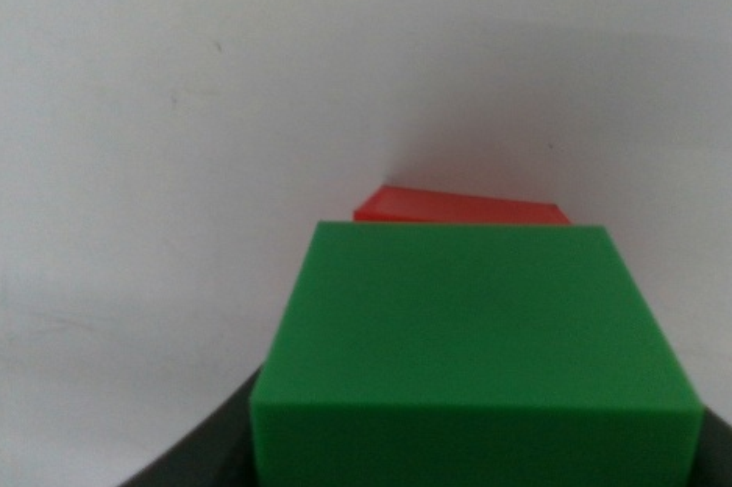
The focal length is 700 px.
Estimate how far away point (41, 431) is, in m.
0.209
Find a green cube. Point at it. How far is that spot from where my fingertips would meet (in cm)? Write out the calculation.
Where the fingertips would meet: at (451, 417), depth ≈ 11.9 cm
Green cube: at (476, 356), depth ≈ 8.5 cm
Ahead = object depth - fingertip depth = 8.5 - 11.9 = -3.4 cm
Right of the fingertips ≈ 0.1 cm
Down from the fingertips ≈ -1.6 cm
Straight-line distance = sqrt(ahead^2 + right^2 + down^2) = sqrt((-3.4)^2 + 0.1^2 + (-1.6)^2) = 3.8 cm
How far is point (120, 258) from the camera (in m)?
0.200
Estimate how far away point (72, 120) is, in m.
0.195
